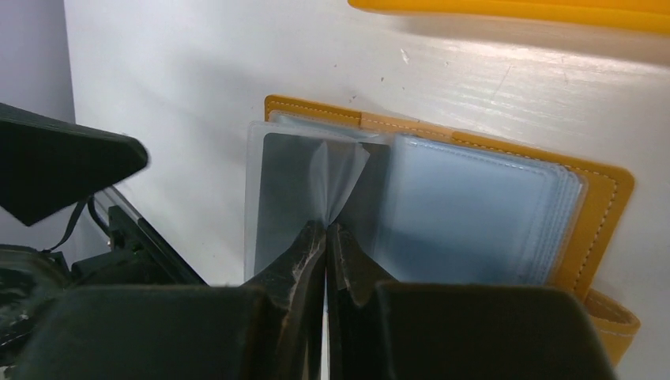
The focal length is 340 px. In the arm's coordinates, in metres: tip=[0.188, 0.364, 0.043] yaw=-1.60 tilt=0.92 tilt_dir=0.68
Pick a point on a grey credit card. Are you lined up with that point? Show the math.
Grey credit card: pixel (288, 194)
Going straight down, the gripper lands at: (326, 230)
Gap right in the picture ~ -0.011 m
Gap up in the picture ~ 0.017 m
Picture right, in the arm's axes = (cos(yaw), sin(yaw)) = (cos(-1.60), sin(-1.60)) = (-0.029, -1.000)
Picture up, in the arm's axes = (-sin(yaw), cos(yaw)) = (1.000, -0.029)
Move = gap right * picture right + gap up * picture up = -0.011 * (-0.029, -1.000) + 0.017 * (1.000, -0.029) = (0.017, 0.011) m
Target = tip + move = (0.188, 0.364) + (0.017, 0.011) = (0.205, 0.375) m
Distance to move = sqrt(0.017**2 + 0.011**2) = 0.02025 m
Lined up (within 0.02 m)? 0.02025 >= 0.02, so no
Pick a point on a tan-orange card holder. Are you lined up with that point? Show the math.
Tan-orange card holder: pixel (604, 198)
Going straight down, the gripper lands at: (326, 230)
Gap right in the picture ~ 0.091 m
Gap up in the picture ~ 0.024 m
Picture right, in the arm's axes = (cos(yaw), sin(yaw)) = (cos(-1.60), sin(-1.60)) = (-0.029, -1.000)
Picture up, in the arm's axes = (-sin(yaw), cos(yaw)) = (1.000, -0.029)
Move = gap right * picture right + gap up * picture up = 0.091 * (-0.029, -1.000) + 0.024 * (1.000, -0.029) = (0.021, -0.092) m
Target = tip + move = (0.188, 0.364) + (0.021, -0.092) = (0.209, 0.272) m
Distance to move = sqrt(0.021**2 + (-0.092)**2) = 0.094 m
Lined up (within 0.02 m)? 0.094 >= 0.02, so no
